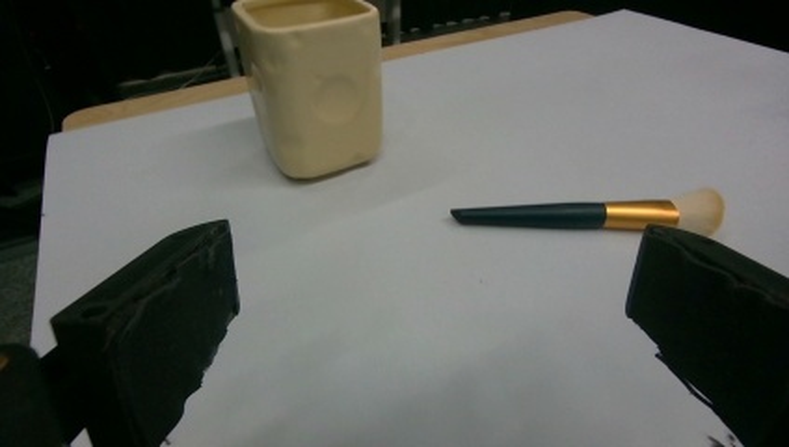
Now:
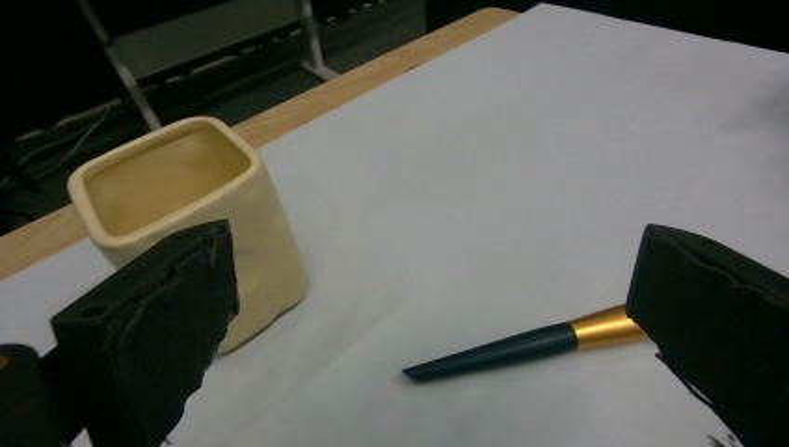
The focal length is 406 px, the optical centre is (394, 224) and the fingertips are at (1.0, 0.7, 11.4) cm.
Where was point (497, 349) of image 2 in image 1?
[534, 210]
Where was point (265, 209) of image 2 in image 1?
[371, 49]
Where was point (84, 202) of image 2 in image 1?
[248, 17]
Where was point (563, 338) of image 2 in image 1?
[594, 212]
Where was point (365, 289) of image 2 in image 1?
[428, 164]
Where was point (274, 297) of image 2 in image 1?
[355, 143]
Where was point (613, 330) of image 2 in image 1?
[640, 213]
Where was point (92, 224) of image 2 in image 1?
[252, 24]
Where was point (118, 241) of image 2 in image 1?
[269, 29]
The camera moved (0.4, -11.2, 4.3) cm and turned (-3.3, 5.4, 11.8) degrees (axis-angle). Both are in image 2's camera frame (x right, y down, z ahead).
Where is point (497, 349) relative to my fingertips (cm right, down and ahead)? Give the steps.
Match in image 1: (534, 210)
Lens distortion: small
Corrected for the turn = (534, 210) rotated by (3.3, -5.4, -11.8) degrees = (485, 163)
Shift in y = 163 - 349 = -186 px
Pixels from centre = 163 - 224 = -61 px
Depth = (focal length * move down - pixels from centre * move ahead) / shift = (406 * (-11.2) - (-61) * 4.3) / (-186) = (-4547.2 - (-262.3)) / (-186) = -4284.9 / (-186) = 23.0 cm
Right of the camera = (x - centre x) * depth / focal length = (497 - 394) * 23.0 / 406 = 5.8 cm
Down from the camera = (y - centre y) * depth / focal length = (349 - 224) * 23.0 / 406 = 7.1 cm
Offset = (right, down, depth) - fingertips = (5.8, 7.1, 23.0) - (1.0, 0.7, 11.4) = (4.8, 6.4, 11.6) cm
Between the fingers? no
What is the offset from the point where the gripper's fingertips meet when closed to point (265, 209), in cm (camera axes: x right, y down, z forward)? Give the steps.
Match in image 1: (371, 49)
Lens distortion: small
Corrected for the turn = (371, 49) rotated by (3.3, -5.4, -11.8) degrees = (292, 31)
Shift in y = 31 - 209 = -178 px
Pixels from centre = 31 - 224 = -193 px
Depth = (focal length * move down - pixels from centre * move ahead) / shift = (406 * (-11.2) - (-193) * 4.3) / (-178) = (-4547.2 - (-829.9)) / (-178) = -3717.3 / (-178) = 20.9 cm
Right of the camera = (x - centre x) * depth / focal length = (265 - 394) * 20.9 / 406 = -6.6 cm
Down from the camera = (y - centre y) * depth / focal length = (209 - 224) * 20.9 / 406 = -0.8 cm
Offset = (right, down, depth) - fingertips = (-6.6, -0.8, 20.9) - (1.0, 0.7, 11.4) = (-7.6, -1.5, 9.5) cm
Between the fingers? no
